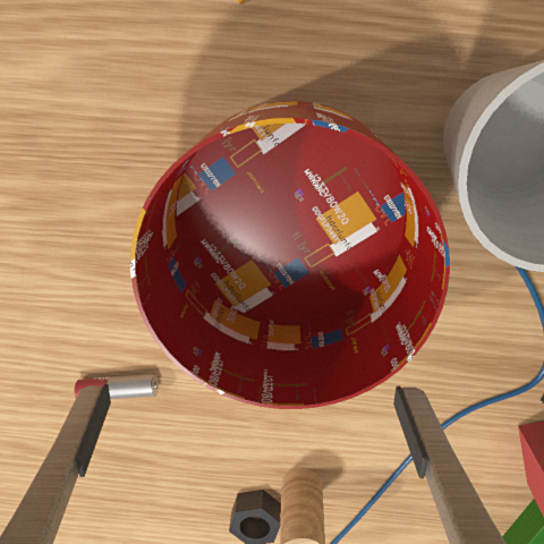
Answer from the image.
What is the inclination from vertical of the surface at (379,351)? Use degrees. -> 2 degrees.
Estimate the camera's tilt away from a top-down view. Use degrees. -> 24 degrees.
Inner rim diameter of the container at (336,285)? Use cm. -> 12.8 cm.
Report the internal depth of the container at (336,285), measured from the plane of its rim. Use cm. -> 7.4 cm.
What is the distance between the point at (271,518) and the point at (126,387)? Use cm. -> 13.3 cm.
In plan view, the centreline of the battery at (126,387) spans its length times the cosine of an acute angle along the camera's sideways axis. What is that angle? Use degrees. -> 7 degrees.
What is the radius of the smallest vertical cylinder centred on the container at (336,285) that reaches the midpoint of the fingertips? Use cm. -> 2.6 cm.
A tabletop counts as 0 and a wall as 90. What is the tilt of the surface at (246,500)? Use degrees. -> 90 degrees.
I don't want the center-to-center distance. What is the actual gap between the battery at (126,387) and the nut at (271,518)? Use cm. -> 9.9 cm.
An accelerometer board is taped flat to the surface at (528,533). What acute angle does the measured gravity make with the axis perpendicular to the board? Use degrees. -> 89 degrees.
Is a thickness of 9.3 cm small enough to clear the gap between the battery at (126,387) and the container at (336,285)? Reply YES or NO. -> NO.
